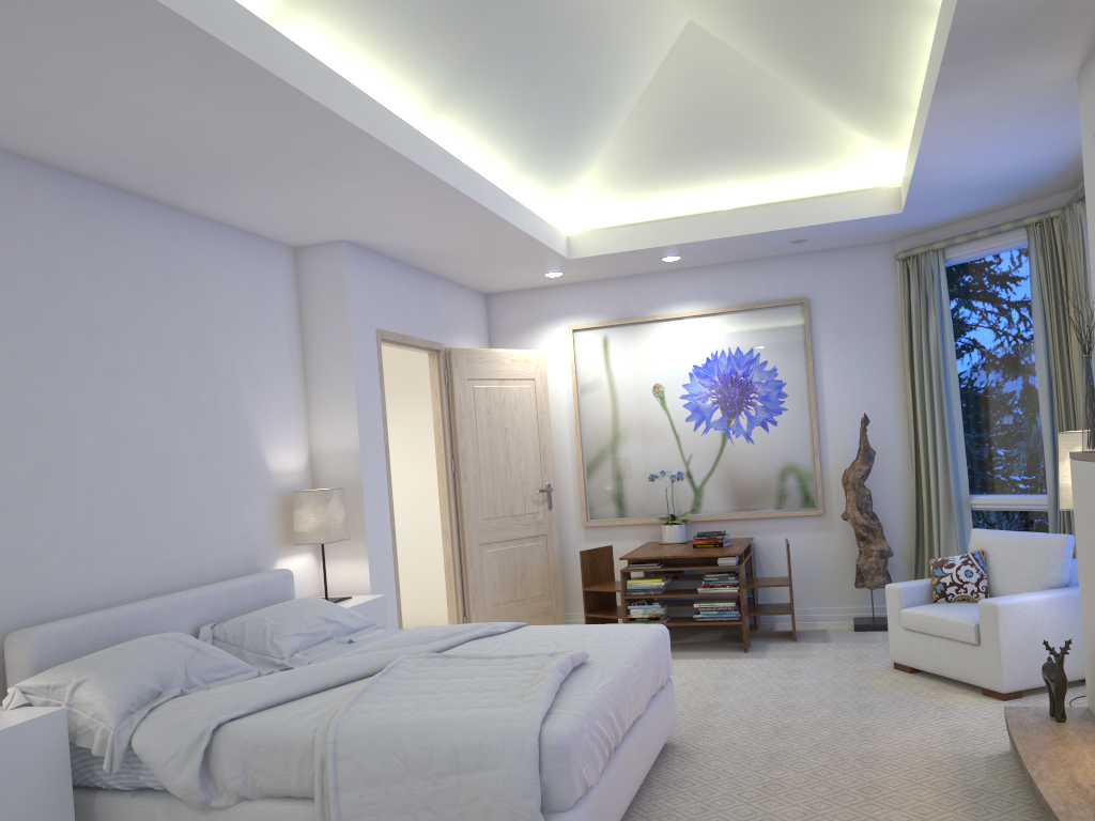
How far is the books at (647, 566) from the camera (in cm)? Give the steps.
Edge pixels: (628, 567), (662, 564)
True size: about 21.9 cm
Size in the image = sqrt((662 - 628)^2 + (567 - 564)^2) = 34 px
Focal length: about 950 px
Distance from the camera = focal length * true size / size in the image = 950 * 21.9 / 34 = 611.9 cm
